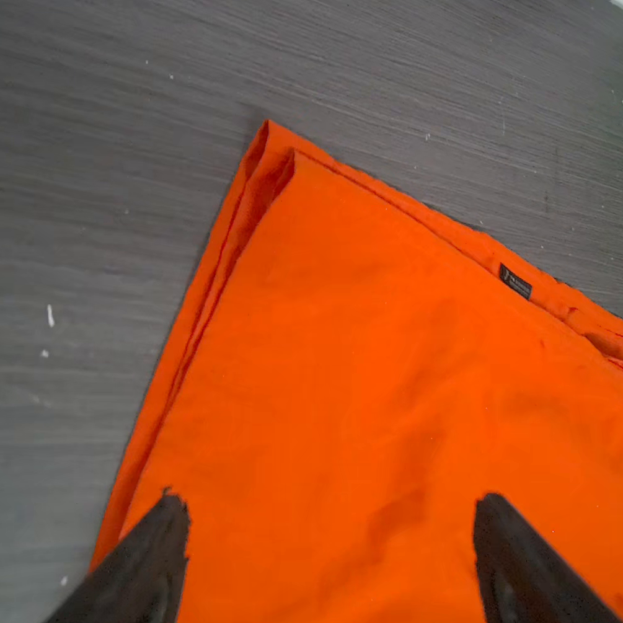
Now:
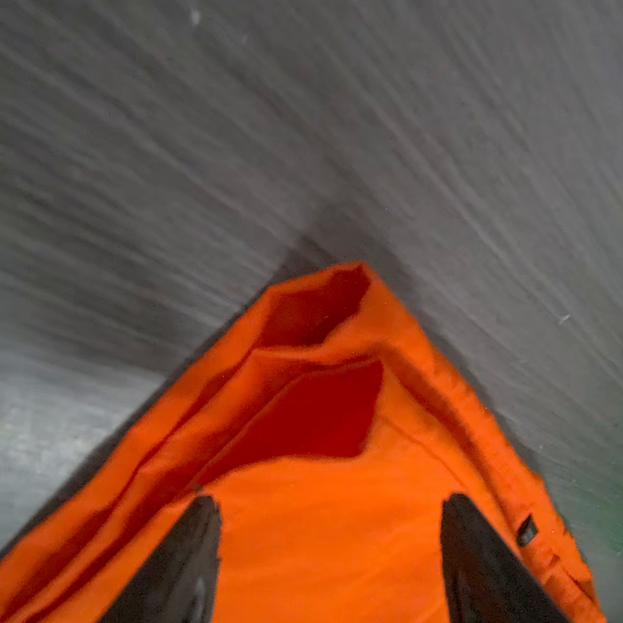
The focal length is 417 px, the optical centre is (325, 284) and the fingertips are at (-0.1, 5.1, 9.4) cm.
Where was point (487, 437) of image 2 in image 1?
[415, 208]
